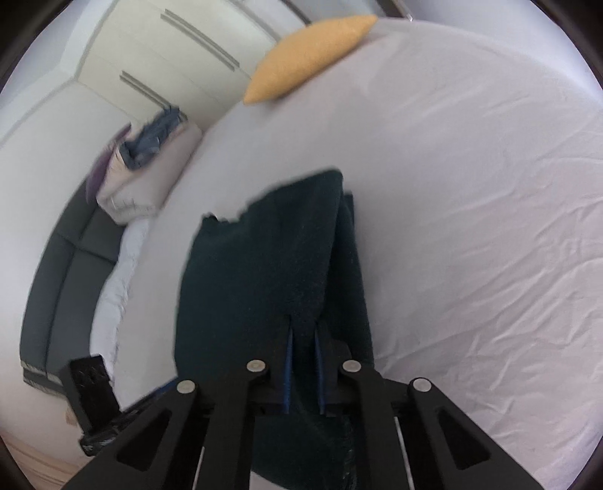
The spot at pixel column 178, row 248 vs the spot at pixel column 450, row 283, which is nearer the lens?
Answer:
spot at pixel column 450, row 283
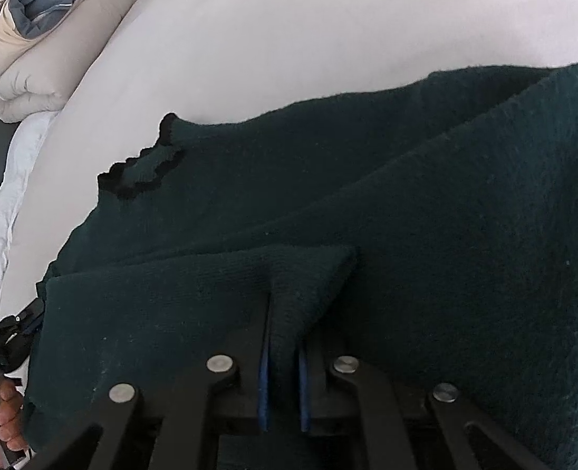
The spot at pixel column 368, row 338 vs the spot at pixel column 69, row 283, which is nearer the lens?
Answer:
spot at pixel column 368, row 338
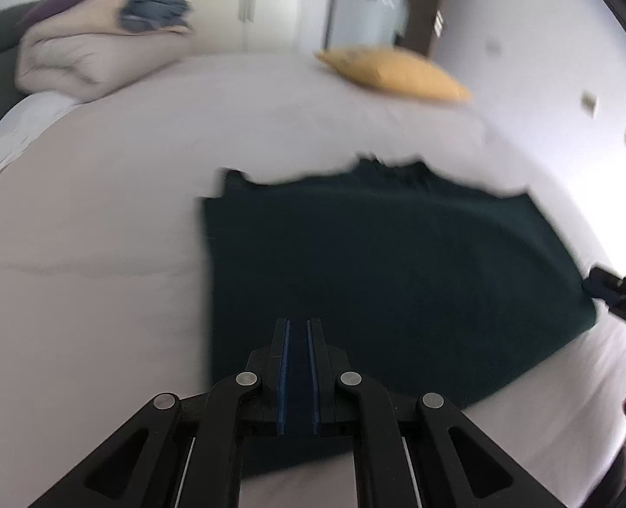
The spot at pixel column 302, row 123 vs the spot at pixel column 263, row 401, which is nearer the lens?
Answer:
spot at pixel column 263, row 401
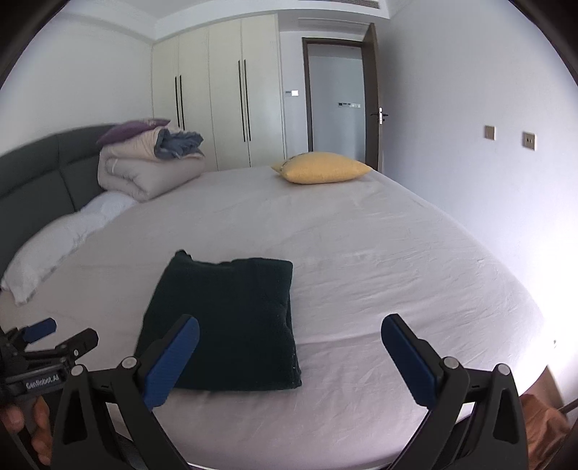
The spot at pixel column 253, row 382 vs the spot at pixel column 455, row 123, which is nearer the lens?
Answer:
spot at pixel column 253, row 382
